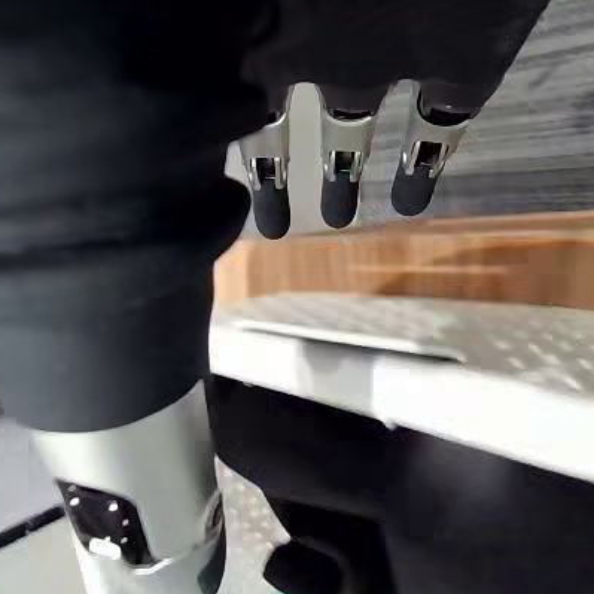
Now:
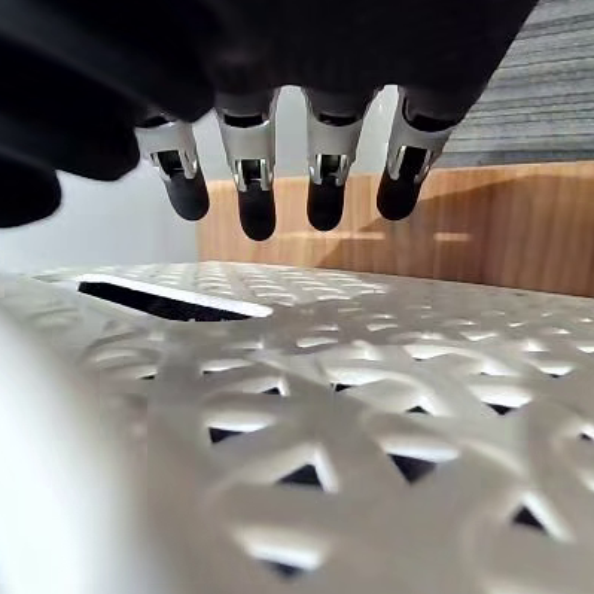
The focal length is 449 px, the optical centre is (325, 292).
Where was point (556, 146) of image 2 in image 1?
[480, 171]
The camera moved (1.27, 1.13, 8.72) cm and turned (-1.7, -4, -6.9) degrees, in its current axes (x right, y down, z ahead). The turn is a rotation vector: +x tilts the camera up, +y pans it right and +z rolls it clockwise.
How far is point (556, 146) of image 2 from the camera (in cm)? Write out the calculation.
Match in image 1: (480, 171)
Lens distortion: small
Without the rotation = (480, 171) rotated by (1.7, 4, 6.9) degrees = (532, 175)
Disparity in y = 175 - 146 = 29 px
Pixels from centre = 175 - 292 = -117 px
Depth = (focal length * move down - pixels from centre * move ahead) / disparity = (449 * 1.13 - (-117) * 8.72) / 29 = (507.37 - (-1020.24)) / 29 = 1527.61 / 29 = 52.7 cm
